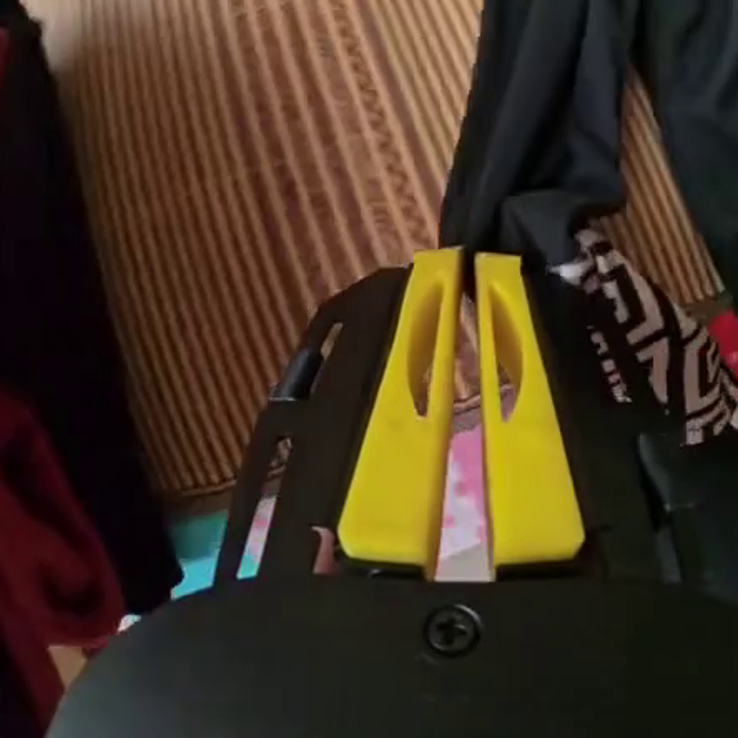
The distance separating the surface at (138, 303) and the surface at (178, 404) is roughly 62 mm.
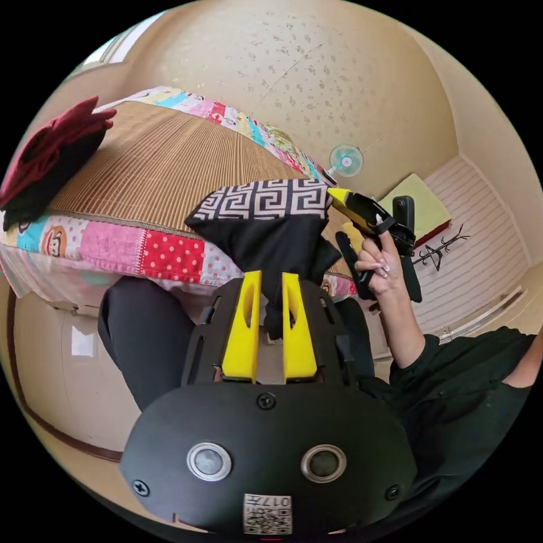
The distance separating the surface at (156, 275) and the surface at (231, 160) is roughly 596 mm.
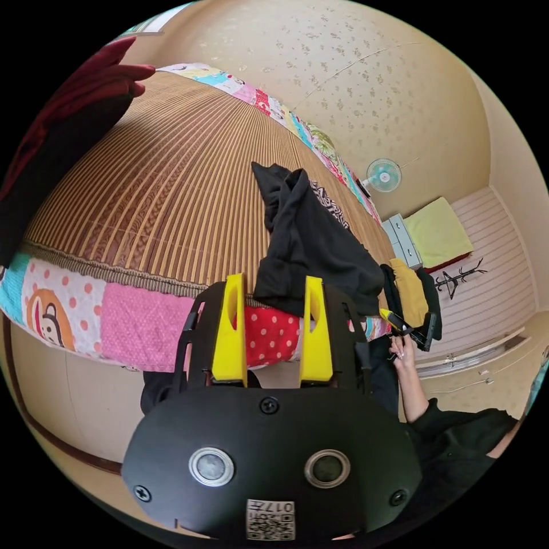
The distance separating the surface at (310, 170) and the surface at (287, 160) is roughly 180 mm.
